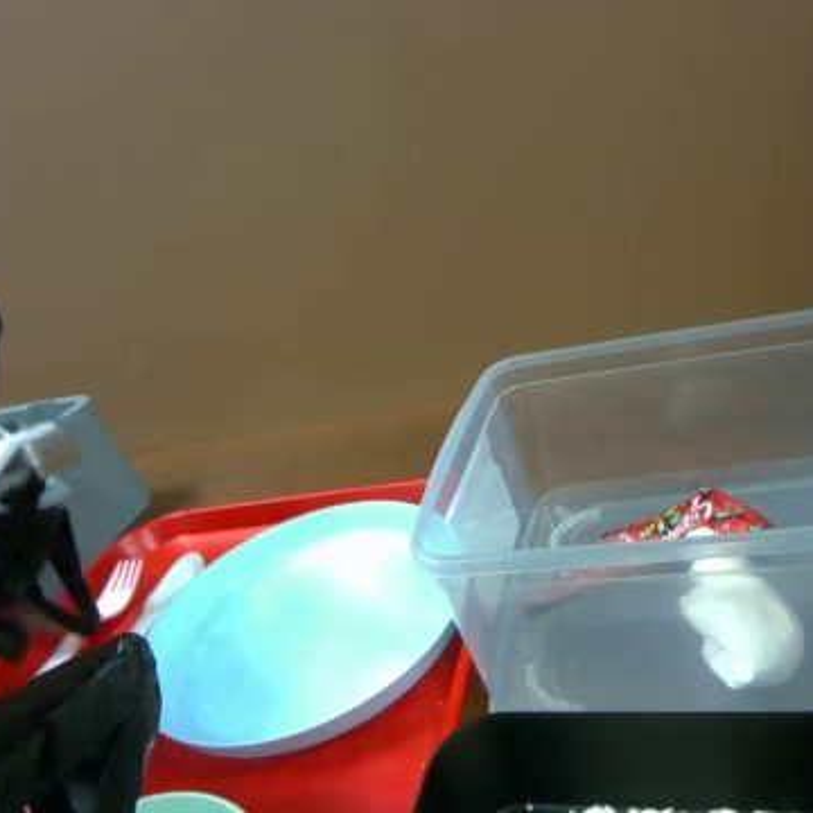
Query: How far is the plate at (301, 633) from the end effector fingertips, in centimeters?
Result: The fingertips are 33.3 centimeters from the plate at (301, 633).
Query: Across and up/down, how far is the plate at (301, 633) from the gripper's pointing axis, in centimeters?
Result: To line the gripper up with the plate at (301, 633) in its own frame, it should move 11.3 centimeters left and 20.6 centimeters down.
